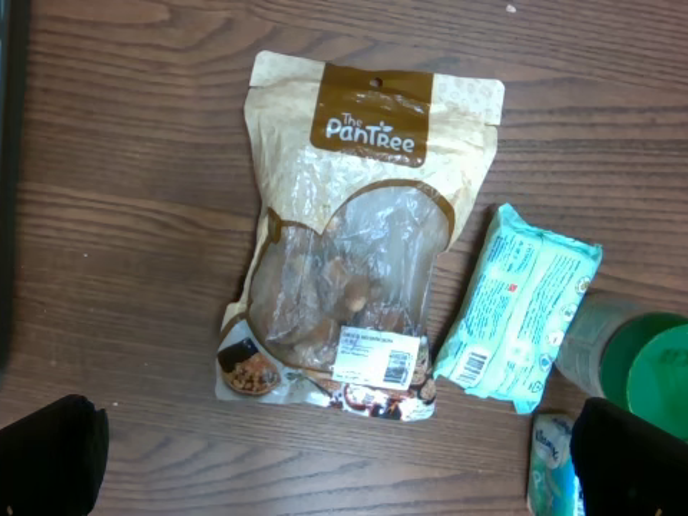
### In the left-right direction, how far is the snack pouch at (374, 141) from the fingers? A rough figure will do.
right 3 centimetres

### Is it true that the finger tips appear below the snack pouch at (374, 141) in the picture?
yes

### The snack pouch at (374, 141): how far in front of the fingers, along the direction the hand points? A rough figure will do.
around 21 centimetres

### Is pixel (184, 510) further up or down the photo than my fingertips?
down

